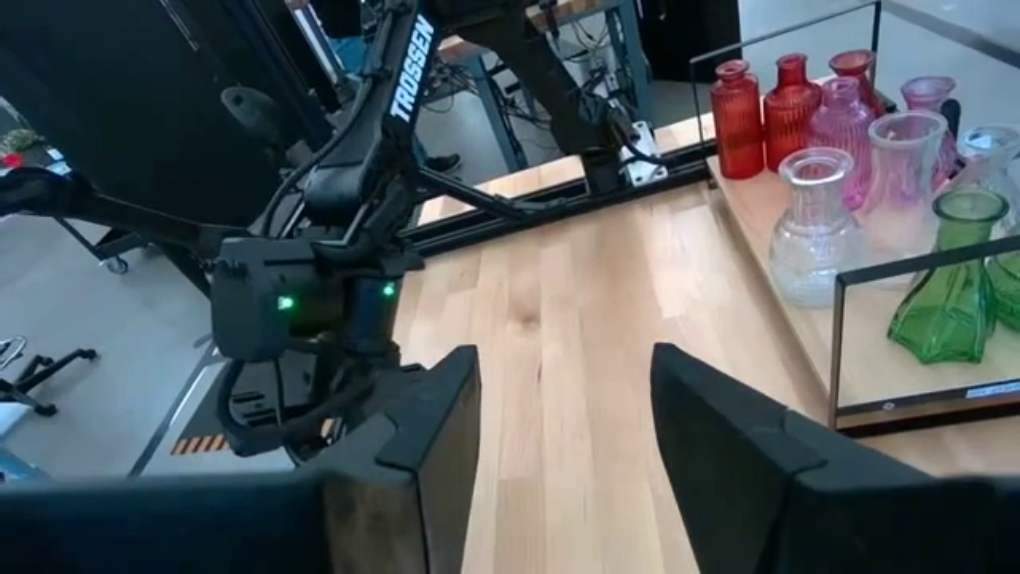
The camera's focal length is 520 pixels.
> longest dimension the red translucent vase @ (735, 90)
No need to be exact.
13 cm
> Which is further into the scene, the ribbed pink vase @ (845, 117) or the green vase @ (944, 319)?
the ribbed pink vase
